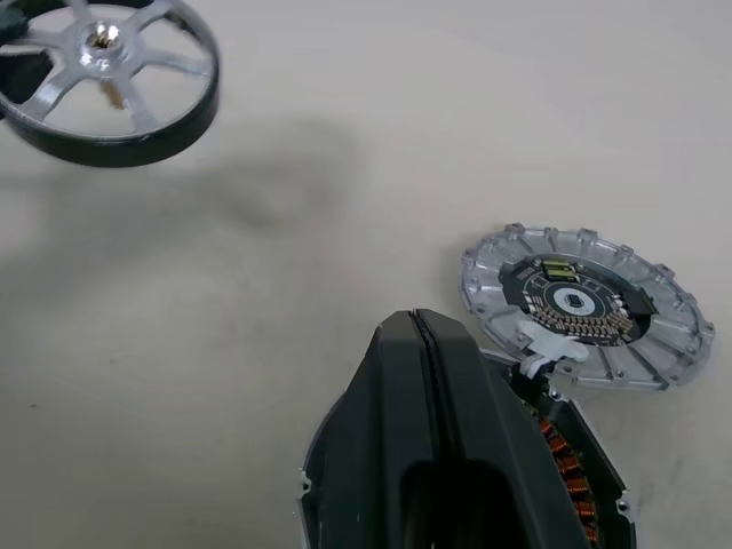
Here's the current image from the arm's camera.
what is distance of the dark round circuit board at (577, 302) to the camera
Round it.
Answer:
17 cm
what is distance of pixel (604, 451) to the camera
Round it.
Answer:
13 cm
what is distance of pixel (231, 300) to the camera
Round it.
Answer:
21 cm
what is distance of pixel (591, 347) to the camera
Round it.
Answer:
15 cm
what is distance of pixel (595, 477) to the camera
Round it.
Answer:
13 cm
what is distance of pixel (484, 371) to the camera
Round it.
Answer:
7 cm
